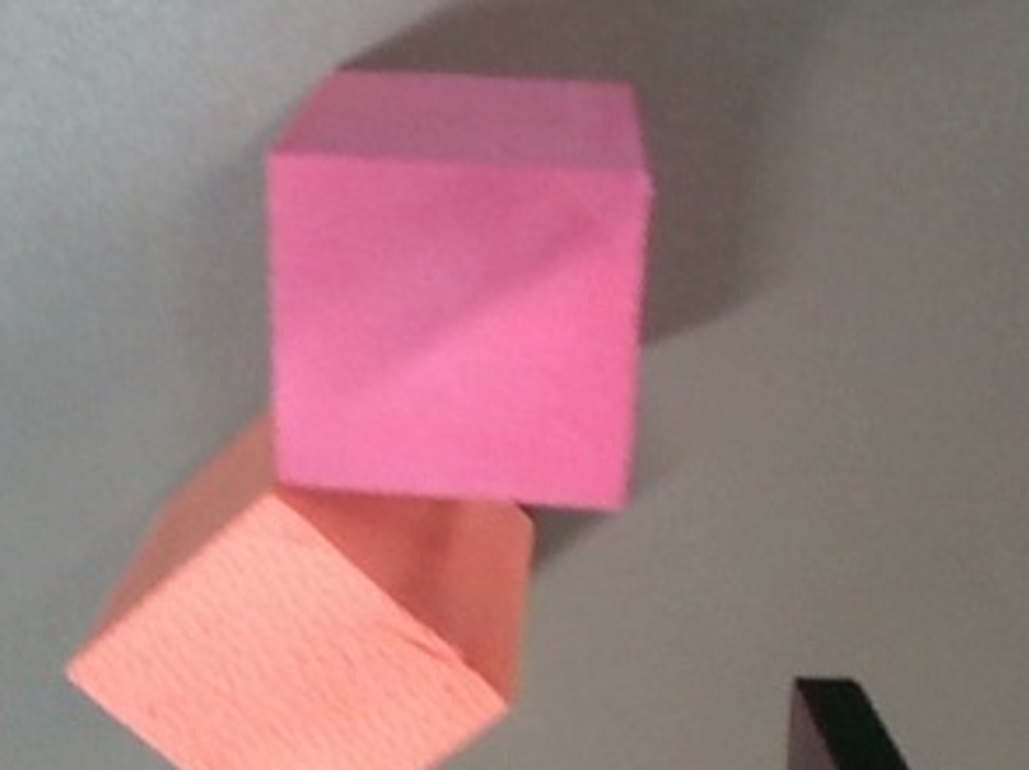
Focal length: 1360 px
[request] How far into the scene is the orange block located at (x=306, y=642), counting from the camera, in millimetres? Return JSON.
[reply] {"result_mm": 243}
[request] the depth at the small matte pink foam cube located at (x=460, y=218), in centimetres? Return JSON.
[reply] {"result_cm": 21.4}
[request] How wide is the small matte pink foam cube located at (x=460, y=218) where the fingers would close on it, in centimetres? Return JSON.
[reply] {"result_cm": 6.0}
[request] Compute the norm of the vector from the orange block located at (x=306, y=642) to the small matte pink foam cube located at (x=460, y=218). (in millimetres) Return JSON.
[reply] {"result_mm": 86}
